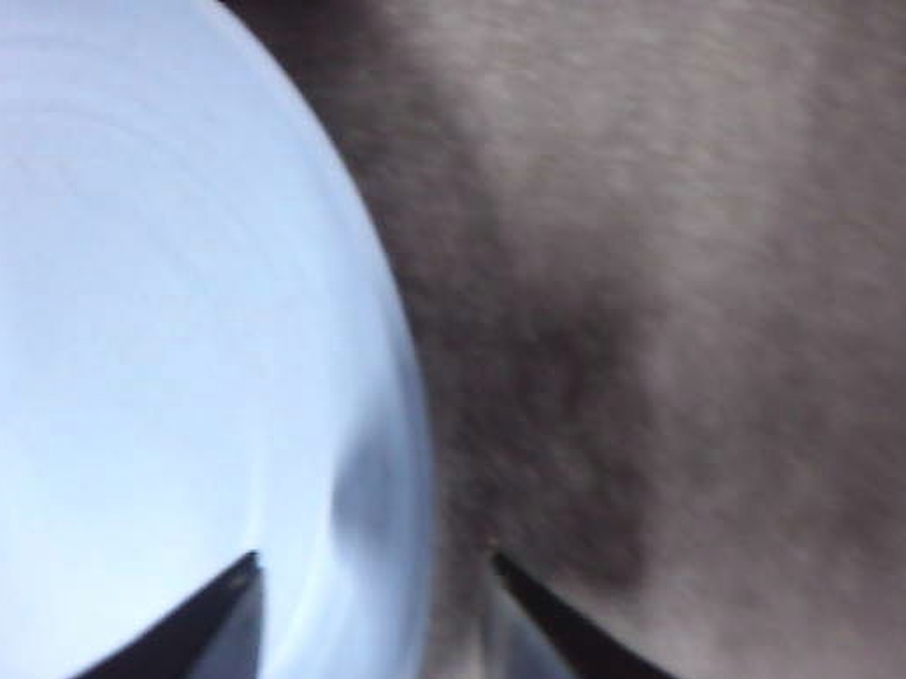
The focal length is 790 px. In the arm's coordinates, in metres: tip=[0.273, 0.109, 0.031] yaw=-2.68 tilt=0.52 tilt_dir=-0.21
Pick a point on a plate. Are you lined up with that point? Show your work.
Plate: at (106, 351)
Going straight down, the gripper lands at: (419, 581)
Offset right in the image: about -0.056 m
Offset up in the image: about 0.039 m
Image right, in the arm's axes = (cos(yaw), sin(yaw)) = (cos(-2.68), sin(-2.68)) = (-0.895, -0.445)
Image up, in the arm's axes = (-sin(yaw), cos(yaw)) = (0.445, -0.895)
Move = offset right * image right + offset up * image up = -0.056 * (-0.895, -0.445) + 0.039 * (0.445, -0.895) = (0.067, -0.010) m
New position = tip + move = (0.273, 0.109) + (0.067, -0.010) = (0.340, 0.099) m
Distance to move = sqrt(0.067^2 + (-0.010)^2) = 0.068 m
Lined up (within 0.02 m)? 0.068 >= 0.02, so no
